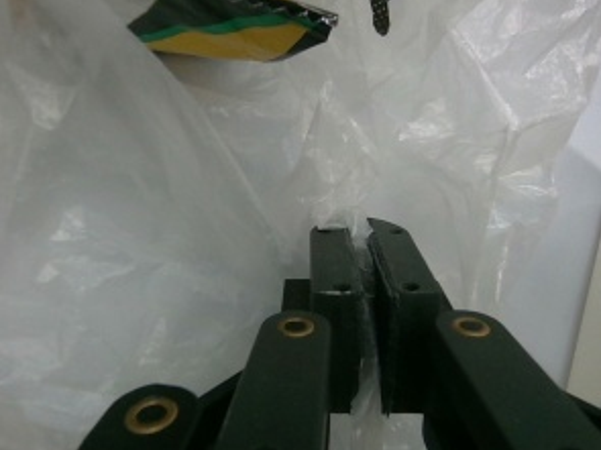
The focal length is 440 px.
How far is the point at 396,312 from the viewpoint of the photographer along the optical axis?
0.073 m

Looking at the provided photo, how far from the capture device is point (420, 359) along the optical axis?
74mm

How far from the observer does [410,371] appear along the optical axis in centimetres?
7.5

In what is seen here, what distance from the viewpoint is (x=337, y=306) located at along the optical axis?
0.249ft

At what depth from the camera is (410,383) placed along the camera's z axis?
0.246 ft
